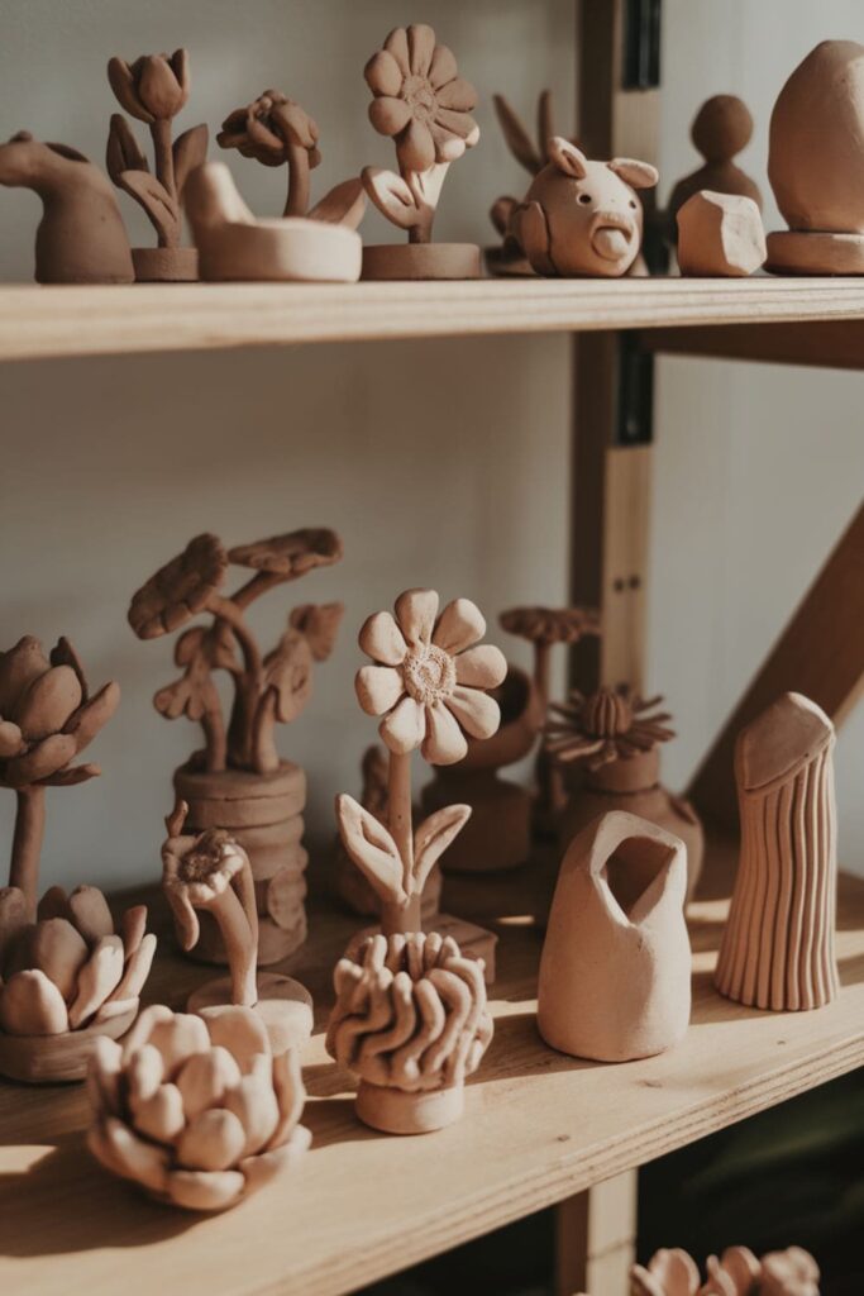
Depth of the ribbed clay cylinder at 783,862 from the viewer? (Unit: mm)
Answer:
1013 mm or so.
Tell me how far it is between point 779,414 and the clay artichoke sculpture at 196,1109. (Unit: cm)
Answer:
Estimated: 62.9 cm.
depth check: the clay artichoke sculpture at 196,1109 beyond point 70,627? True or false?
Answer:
false
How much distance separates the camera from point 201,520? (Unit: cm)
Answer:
Its depth is about 114.4 cm.
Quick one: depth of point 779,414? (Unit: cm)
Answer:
Roughly 134.8 cm.
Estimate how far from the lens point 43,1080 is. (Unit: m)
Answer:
Maybe 0.958 m.
